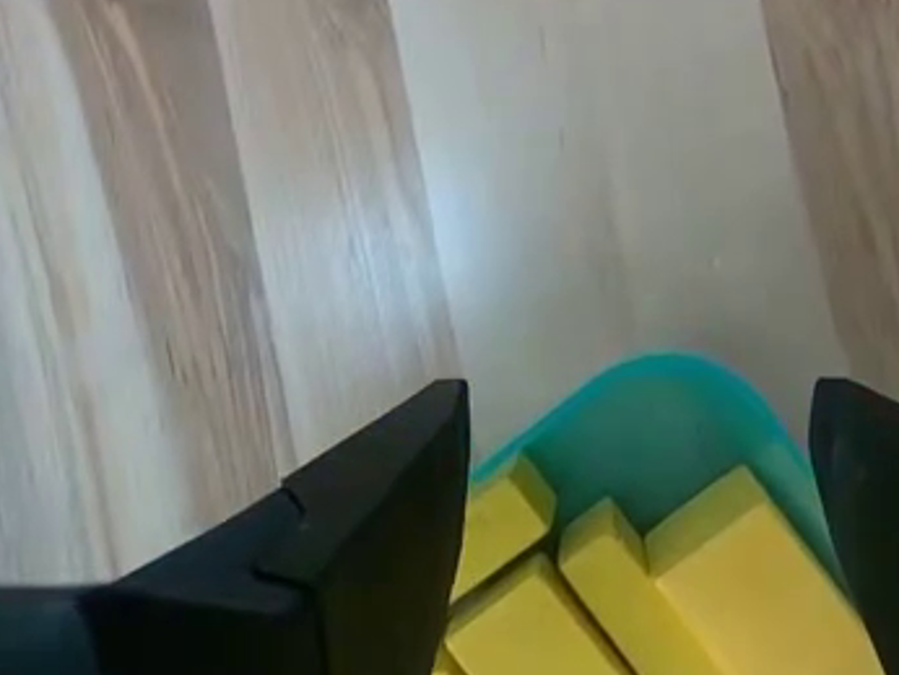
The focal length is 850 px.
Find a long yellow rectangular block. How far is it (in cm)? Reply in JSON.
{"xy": [601, 551], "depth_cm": 17.6}
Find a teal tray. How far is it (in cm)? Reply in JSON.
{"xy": [666, 421], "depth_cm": 20.2}
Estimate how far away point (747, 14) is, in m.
0.20
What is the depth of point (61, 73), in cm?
20.6
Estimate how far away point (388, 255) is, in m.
0.20
